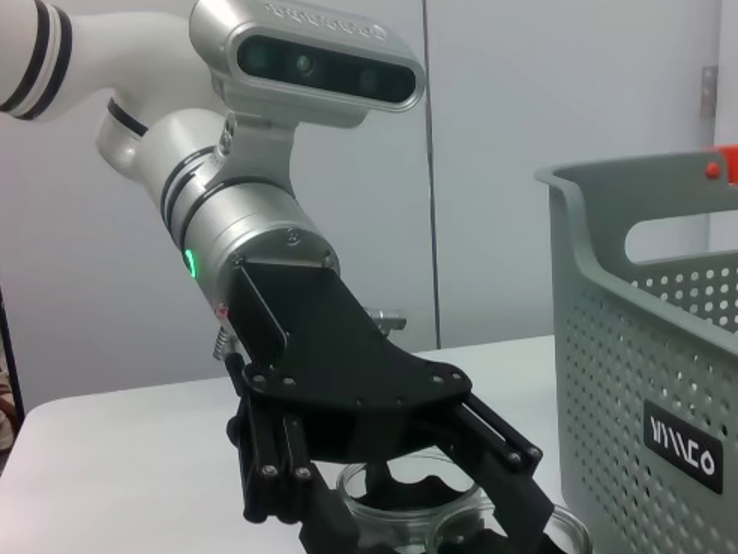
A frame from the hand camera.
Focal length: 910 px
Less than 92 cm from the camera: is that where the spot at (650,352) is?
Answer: yes
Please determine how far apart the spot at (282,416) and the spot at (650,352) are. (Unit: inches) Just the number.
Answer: 6.3
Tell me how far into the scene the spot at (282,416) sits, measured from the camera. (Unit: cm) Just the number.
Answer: 33.4
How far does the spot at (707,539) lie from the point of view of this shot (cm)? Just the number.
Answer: 35.1
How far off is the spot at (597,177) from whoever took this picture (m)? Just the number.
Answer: 0.512
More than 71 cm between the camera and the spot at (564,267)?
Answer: no
